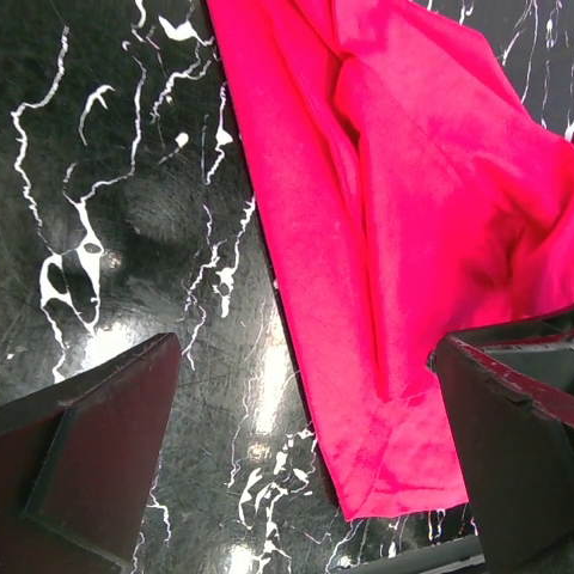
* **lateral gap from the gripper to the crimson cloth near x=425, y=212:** 7 cm right
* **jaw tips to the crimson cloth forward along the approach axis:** 14 cm
